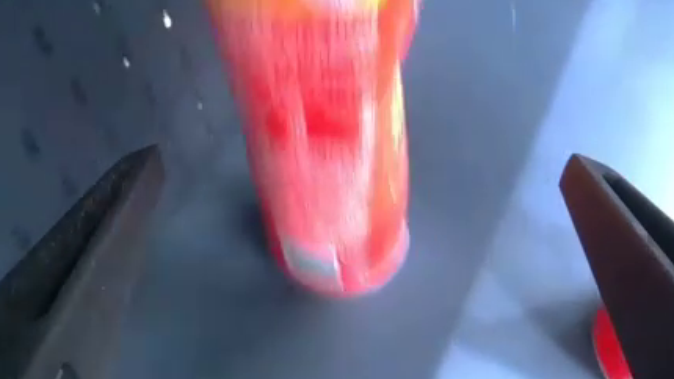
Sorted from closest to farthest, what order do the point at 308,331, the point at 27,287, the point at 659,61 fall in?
the point at 27,287, the point at 308,331, the point at 659,61

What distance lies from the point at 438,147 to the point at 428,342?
0.110 meters

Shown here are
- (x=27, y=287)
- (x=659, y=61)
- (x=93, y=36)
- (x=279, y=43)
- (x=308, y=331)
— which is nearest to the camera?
(x=27, y=287)

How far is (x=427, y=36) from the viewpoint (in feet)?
1.106

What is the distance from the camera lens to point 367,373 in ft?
0.715

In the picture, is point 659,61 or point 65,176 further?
point 659,61

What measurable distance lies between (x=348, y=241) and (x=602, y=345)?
0.116 meters

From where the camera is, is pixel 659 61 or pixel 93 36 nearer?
pixel 93 36

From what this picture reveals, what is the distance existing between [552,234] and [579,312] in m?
0.041

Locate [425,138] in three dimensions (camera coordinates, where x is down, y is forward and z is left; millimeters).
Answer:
(-29, 291, -50)

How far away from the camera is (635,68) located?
31.8 centimetres

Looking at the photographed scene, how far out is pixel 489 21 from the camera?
346 mm

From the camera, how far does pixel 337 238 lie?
7.70 inches

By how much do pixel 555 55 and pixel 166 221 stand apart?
254 mm

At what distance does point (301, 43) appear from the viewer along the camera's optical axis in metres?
0.124

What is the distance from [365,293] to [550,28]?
22.3 cm

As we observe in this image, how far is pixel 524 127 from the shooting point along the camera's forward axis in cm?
29.4

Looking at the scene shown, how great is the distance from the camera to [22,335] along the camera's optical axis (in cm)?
7.3

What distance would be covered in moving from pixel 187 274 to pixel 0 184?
3.76 inches

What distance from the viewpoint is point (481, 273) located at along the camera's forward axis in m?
0.244

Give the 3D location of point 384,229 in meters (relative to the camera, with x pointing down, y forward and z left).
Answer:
(0.016, 0.205, -0.019)

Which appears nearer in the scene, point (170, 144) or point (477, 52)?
point (170, 144)

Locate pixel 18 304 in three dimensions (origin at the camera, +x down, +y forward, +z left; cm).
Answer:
(1.8, 7.9, 5.1)
